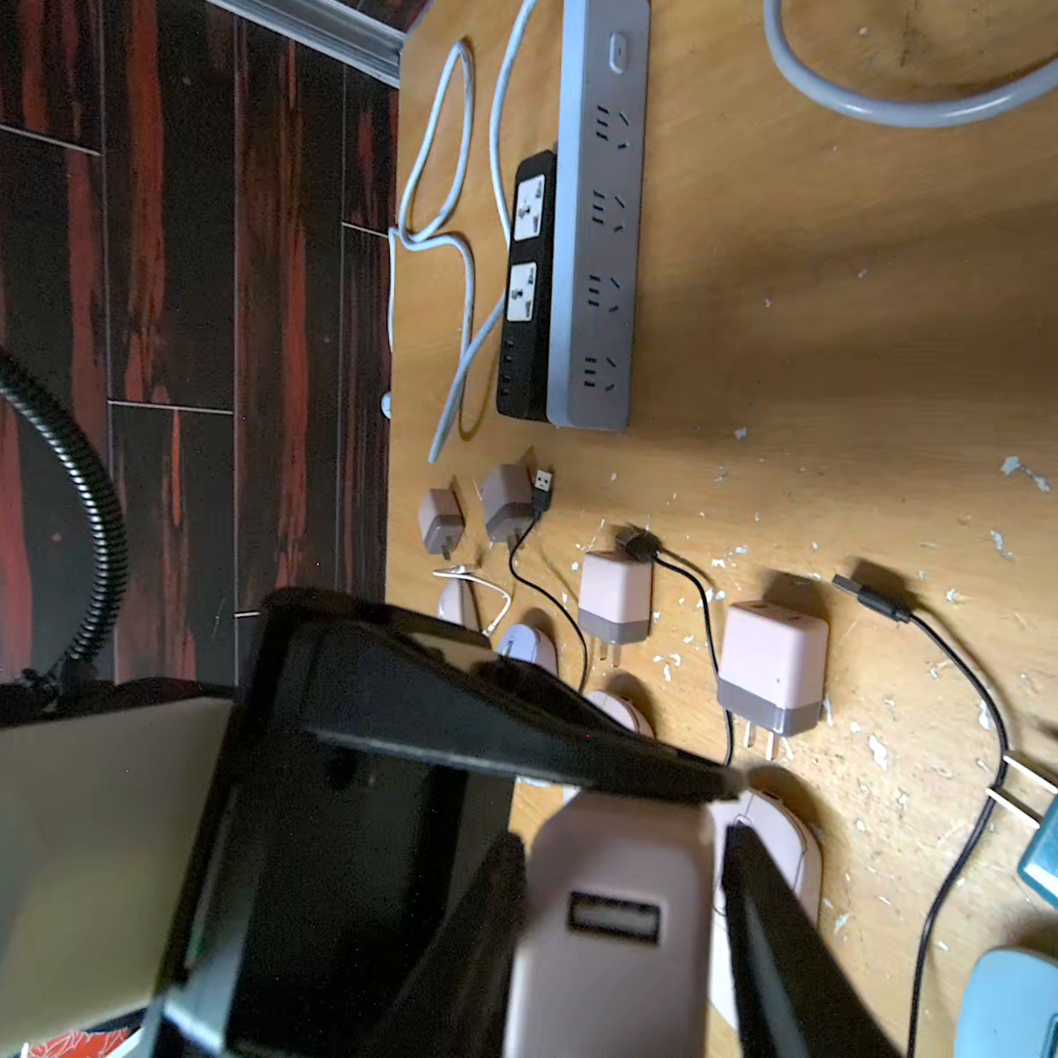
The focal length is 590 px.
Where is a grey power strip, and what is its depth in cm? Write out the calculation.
Location: (599, 230)
Edges: (555, 212), (639, 216)
Apparent size = √((639 − 555)² + (216 − 212)²) = 84 px
True size ≈ 4.9 cm
Depth = focal length × true size ÷ apparent size = 590 × 4.9 ÷ 84 = 34.4 cm
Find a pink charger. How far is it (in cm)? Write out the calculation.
Location: (608, 971)
Edges: (526, 923), (708, 939)
Apparent size = √((708 − 526)² + (939 − 923)²) = 183 px
True size ≈ 2.3 cm
Depth = focal length × true size ÷ apparent size = 590 × 2.3 ÷ 183 = 7.4 cm
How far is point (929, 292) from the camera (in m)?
0.218
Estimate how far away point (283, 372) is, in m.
0.721
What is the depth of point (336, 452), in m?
0.770
